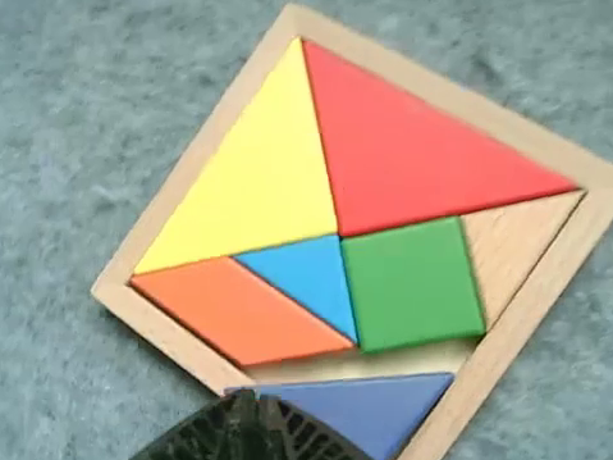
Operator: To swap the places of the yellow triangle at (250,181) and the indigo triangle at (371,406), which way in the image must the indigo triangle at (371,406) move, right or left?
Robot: Left
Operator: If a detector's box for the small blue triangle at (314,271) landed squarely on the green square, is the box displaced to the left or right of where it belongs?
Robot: Right
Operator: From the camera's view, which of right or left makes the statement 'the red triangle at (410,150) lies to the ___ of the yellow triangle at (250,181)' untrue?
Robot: Left
